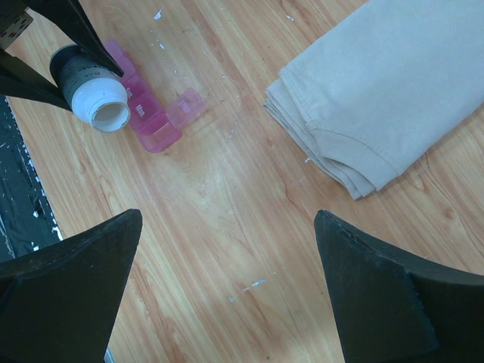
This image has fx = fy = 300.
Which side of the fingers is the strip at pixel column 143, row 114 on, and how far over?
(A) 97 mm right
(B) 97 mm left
B
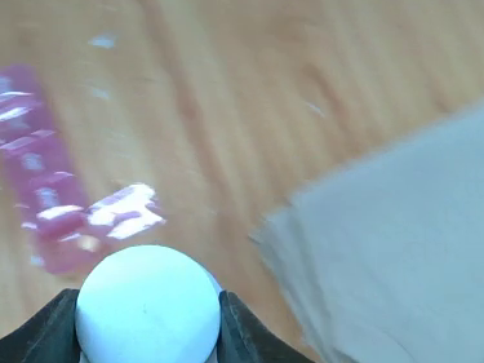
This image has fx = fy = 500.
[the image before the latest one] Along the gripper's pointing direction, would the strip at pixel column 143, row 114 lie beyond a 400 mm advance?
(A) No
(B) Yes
A
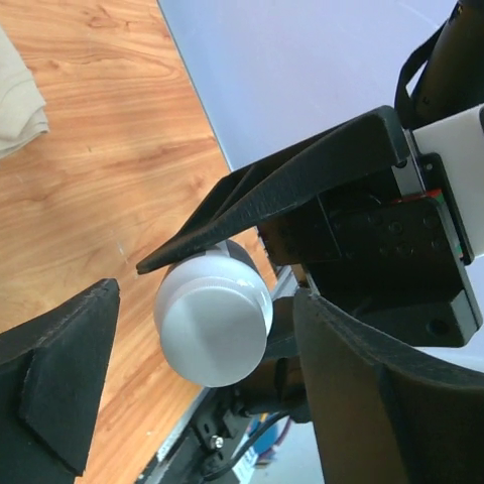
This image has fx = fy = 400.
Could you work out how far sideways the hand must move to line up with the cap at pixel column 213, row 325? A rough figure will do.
3 mm right
